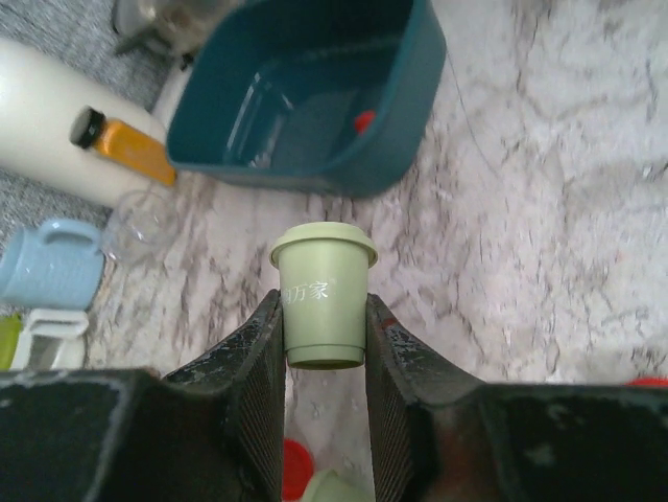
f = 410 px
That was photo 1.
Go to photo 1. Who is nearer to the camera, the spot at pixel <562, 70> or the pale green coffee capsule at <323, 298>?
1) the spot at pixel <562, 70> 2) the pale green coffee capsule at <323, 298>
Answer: 2)
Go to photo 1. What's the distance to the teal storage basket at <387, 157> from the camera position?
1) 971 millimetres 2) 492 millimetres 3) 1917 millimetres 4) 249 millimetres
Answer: 4)
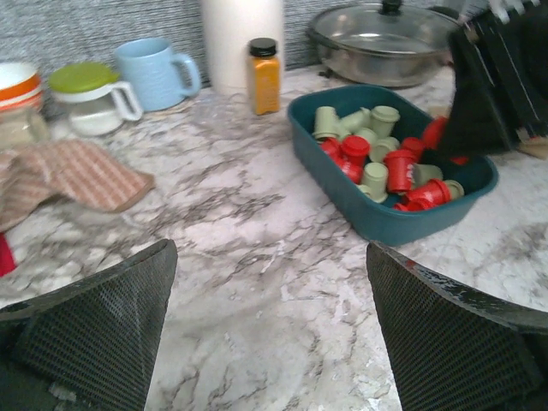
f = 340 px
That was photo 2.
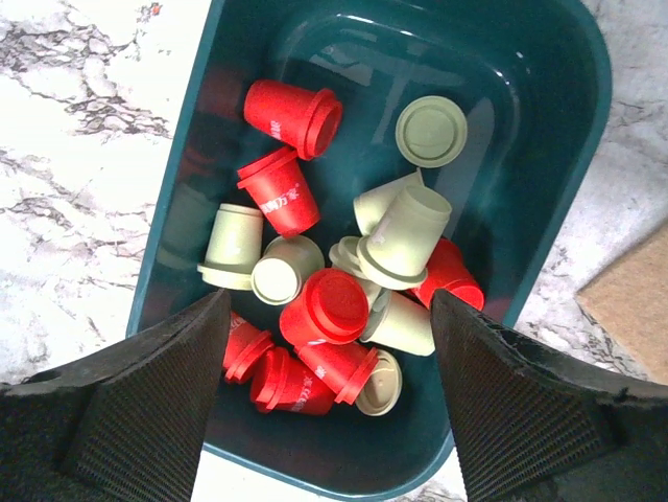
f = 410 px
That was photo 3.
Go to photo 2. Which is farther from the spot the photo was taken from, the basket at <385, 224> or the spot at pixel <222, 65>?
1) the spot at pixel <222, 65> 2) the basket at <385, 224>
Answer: 1)
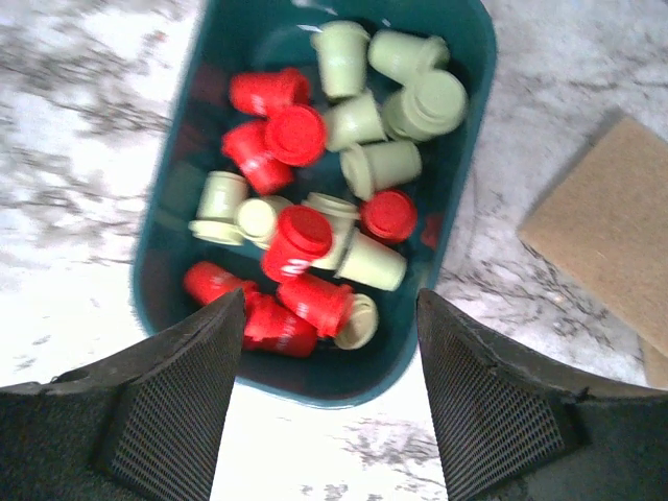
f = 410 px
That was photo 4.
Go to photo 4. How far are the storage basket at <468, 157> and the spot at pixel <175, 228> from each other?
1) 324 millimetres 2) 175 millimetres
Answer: 2)
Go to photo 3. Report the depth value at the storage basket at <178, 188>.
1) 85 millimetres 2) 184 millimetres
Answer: 2)
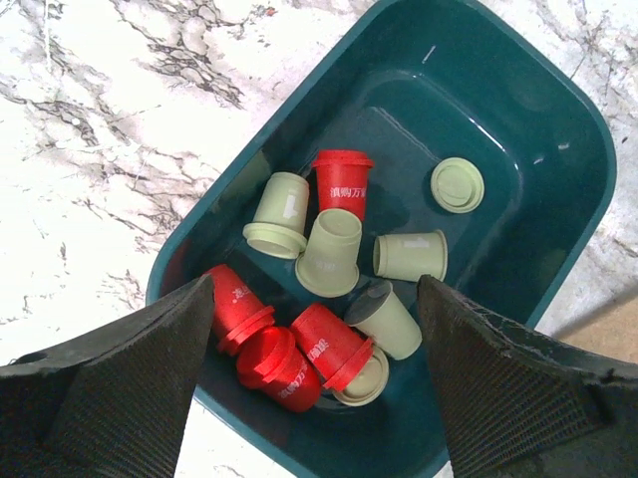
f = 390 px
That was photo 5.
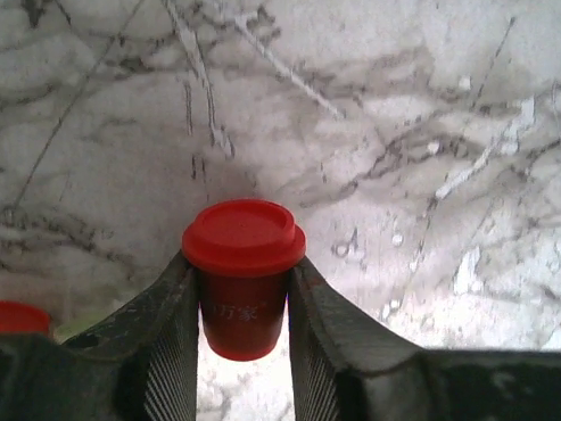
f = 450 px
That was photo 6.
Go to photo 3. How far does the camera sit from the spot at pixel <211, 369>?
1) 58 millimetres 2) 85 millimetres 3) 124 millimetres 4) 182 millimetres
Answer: 3)
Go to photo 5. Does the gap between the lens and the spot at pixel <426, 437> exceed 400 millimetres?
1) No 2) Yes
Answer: 1)
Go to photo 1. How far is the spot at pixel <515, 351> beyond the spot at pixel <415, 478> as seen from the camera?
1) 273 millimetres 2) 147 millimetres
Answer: 2)
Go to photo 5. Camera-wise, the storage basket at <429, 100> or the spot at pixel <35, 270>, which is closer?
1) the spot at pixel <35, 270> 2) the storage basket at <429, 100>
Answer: 1)
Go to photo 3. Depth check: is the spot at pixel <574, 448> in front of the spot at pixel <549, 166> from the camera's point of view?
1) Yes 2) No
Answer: 1)
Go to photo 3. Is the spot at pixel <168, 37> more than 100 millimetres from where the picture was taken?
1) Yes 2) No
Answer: 1)
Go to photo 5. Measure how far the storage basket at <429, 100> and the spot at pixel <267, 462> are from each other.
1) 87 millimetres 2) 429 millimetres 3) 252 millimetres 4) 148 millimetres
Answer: 3)
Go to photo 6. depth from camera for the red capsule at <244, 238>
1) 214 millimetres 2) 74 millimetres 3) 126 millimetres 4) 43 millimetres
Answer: 3)
